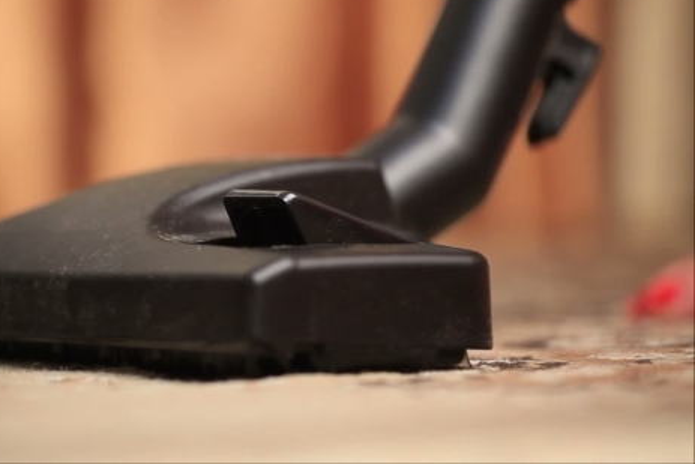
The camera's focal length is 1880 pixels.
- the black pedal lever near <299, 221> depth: 0.466 metres
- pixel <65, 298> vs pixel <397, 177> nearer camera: Pixel <65, 298>
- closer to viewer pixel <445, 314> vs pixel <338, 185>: Pixel <445, 314>
